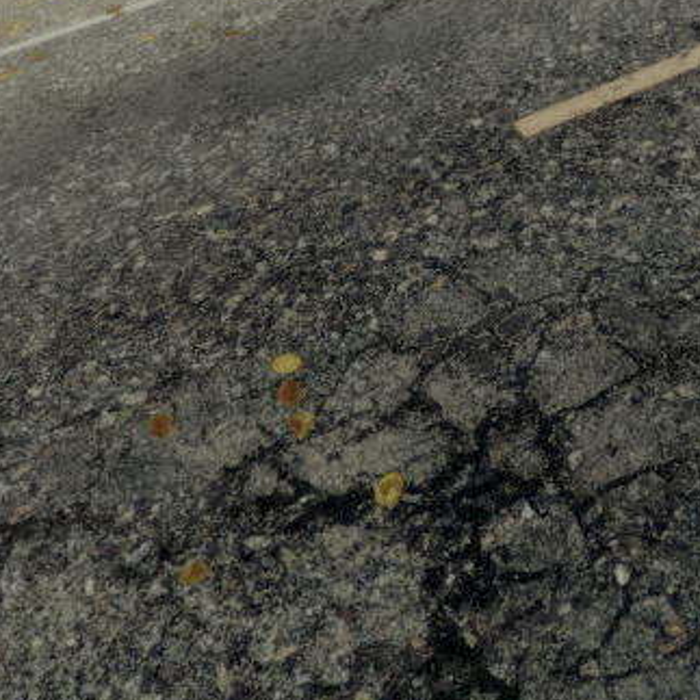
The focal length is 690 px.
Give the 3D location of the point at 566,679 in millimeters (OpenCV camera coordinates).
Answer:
(820, 1209, 2643)

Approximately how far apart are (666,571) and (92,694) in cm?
231

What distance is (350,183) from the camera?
4.27 metres

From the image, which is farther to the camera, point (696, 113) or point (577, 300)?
point (696, 113)

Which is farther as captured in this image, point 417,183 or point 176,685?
point 417,183

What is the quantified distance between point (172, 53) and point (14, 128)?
130cm

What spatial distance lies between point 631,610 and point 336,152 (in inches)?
123

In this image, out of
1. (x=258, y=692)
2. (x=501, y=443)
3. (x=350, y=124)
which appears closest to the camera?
(x=258, y=692)

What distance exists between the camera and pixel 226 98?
5.11 m

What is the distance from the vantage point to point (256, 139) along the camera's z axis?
15.6ft

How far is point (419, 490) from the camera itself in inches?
124

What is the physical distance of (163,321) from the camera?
404 centimetres

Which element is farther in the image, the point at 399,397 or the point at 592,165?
the point at 592,165

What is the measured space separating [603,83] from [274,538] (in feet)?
11.0

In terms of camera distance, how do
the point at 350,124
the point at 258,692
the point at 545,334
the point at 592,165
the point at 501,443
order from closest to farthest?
1. the point at 258,692
2. the point at 501,443
3. the point at 545,334
4. the point at 592,165
5. the point at 350,124

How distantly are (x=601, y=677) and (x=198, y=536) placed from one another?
1774 mm

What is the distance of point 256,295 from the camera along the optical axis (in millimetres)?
3969

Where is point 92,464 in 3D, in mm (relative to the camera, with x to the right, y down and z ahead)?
(-1188, 516, 3666)

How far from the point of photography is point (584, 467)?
2.99 m

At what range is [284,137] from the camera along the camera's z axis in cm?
468

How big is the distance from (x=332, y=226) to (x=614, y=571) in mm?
2398

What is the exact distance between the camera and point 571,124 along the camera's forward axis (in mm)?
4063

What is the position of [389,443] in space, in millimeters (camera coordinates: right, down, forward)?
(201, 415, 3296)
